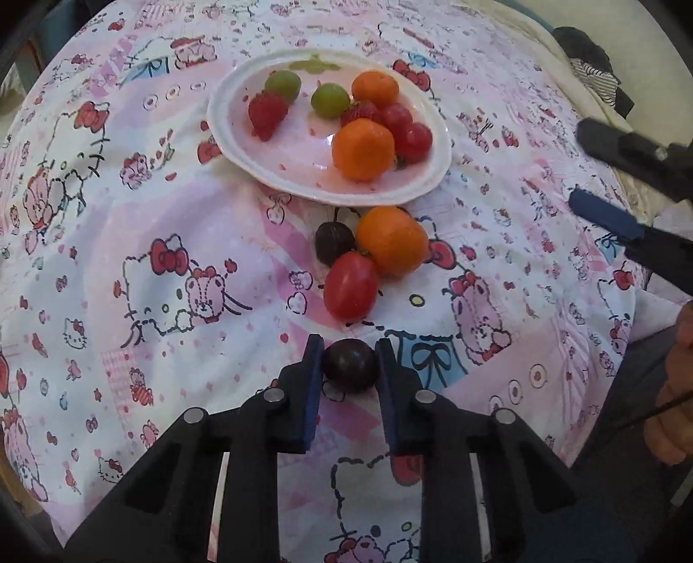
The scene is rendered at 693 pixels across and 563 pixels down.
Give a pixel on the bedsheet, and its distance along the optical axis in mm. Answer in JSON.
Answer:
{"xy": [173, 243], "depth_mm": 123}

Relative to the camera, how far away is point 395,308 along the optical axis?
14.5 cm

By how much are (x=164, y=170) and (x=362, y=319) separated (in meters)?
0.166

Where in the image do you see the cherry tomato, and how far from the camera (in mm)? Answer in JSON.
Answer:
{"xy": [350, 290], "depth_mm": 126}

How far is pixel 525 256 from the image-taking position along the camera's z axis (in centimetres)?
19.2

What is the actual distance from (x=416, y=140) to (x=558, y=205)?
200 mm

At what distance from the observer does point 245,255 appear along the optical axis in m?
0.140

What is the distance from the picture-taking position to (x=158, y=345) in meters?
0.111

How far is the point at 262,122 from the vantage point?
0.536 feet

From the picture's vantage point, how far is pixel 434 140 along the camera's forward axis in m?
0.200

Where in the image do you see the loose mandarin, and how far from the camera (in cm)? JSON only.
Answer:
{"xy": [392, 241], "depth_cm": 13.6}

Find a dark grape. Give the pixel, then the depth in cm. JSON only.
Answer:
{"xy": [350, 366], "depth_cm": 10.3}

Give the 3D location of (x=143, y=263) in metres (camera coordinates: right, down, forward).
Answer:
(-0.109, -0.007, 0.112)

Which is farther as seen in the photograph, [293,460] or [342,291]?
[342,291]

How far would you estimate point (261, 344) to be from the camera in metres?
0.130

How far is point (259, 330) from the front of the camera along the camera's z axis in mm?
133

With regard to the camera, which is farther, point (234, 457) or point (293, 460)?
point (293, 460)

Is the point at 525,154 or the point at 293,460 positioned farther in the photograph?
the point at 525,154

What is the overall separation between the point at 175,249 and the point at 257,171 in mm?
64

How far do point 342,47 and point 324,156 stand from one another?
0.556ft

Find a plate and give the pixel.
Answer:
[277,173]

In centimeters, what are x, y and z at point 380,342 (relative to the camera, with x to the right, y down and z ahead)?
(1.4, 2.8, 11.3)
